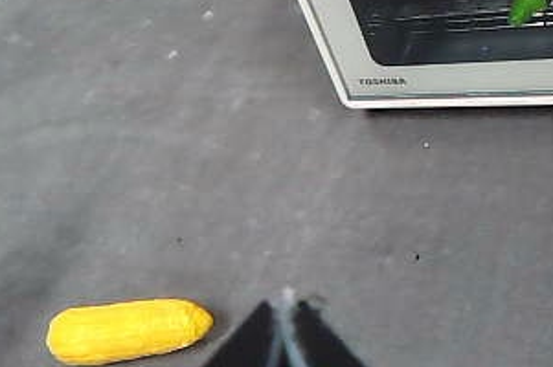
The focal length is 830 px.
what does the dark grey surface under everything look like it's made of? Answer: fabric, probably a cloth
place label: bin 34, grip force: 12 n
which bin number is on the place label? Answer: bin 34
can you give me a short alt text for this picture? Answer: a gripper's view of a yellow corn-like object on grey cloth, with the corner of a toshiba appliance at the top right.
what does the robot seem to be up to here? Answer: it may be moving toy-like food between the cloth and the toshiba appliance, though nothing is in its grip in view.
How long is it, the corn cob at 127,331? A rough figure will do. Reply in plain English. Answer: I'd guess 13 cm.
